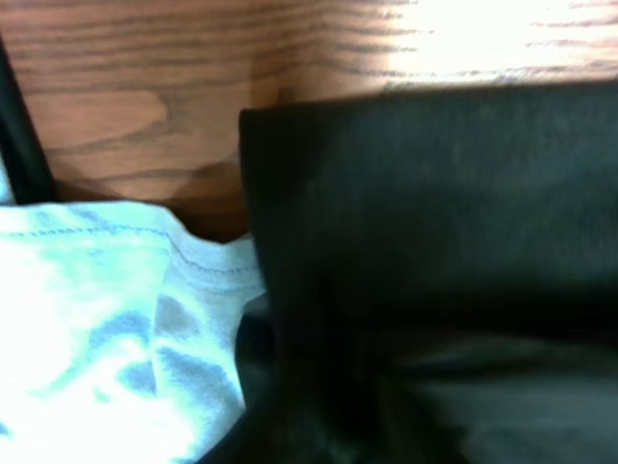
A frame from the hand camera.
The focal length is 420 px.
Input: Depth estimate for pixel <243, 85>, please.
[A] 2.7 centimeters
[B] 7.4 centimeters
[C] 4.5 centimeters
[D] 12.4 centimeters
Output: [D]
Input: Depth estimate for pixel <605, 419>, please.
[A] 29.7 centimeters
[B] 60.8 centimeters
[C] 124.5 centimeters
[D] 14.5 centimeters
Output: [D]
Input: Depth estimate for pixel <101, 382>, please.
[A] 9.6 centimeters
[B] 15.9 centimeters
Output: [B]
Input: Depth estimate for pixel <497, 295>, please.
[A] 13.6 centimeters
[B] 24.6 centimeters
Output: [A]
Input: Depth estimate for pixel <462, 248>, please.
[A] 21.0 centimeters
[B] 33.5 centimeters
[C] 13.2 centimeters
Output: [C]
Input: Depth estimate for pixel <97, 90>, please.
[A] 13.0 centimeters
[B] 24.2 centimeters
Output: [A]
